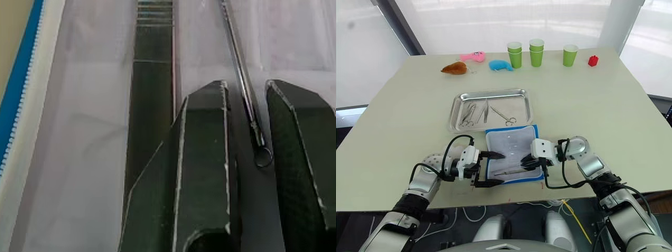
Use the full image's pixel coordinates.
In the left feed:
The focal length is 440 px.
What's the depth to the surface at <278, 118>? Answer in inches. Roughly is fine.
about 4 inches
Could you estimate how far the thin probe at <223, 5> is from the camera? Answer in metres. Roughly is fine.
about 0.12 metres
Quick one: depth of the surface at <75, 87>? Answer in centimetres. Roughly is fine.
about 11 centimetres
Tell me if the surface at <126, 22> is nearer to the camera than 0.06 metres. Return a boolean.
false
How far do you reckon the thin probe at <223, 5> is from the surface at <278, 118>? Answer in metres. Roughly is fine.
about 0.04 metres
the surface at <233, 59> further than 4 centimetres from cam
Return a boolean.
true
